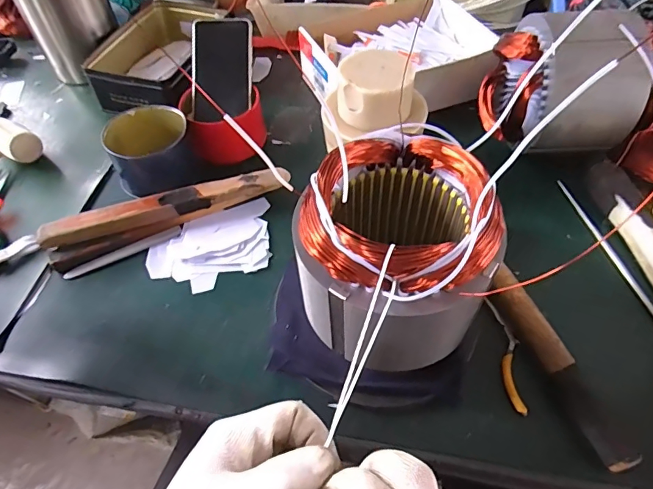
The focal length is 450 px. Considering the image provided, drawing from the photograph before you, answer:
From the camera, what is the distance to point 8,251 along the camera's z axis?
1.643 ft

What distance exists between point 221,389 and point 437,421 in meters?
0.20

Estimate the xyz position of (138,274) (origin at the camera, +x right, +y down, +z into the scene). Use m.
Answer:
(-0.207, 0.033, 0.491)

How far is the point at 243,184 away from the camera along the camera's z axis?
0.52m

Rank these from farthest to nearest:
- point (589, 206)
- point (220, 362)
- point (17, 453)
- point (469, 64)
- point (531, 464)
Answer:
1. point (17, 453)
2. point (469, 64)
3. point (589, 206)
4. point (220, 362)
5. point (531, 464)

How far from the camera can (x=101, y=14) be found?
2.295 feet

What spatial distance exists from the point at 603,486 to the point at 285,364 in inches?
10.93

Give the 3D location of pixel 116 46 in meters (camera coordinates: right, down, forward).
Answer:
(-0.327, -0.309, 0.695)

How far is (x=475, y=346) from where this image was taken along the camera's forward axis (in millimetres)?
416

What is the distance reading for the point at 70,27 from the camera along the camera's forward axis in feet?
2.25

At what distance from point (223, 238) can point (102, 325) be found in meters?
0.15

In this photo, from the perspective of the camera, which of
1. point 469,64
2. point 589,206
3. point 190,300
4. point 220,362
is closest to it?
point 220,362

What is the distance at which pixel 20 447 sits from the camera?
1.11 metres

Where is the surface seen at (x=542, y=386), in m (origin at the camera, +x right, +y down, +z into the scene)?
(0.192, 0.126, 0.397)

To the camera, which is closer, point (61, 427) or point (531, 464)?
point (531, 464)

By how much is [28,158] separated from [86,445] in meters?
0.83

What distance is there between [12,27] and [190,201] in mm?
635

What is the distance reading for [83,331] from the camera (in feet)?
1.49

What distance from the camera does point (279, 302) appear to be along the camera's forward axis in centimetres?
45.5

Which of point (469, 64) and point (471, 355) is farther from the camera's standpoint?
point (469, 64)

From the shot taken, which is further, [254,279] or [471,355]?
[254,279]

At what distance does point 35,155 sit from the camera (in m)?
0.60

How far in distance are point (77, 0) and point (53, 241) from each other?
408 mm
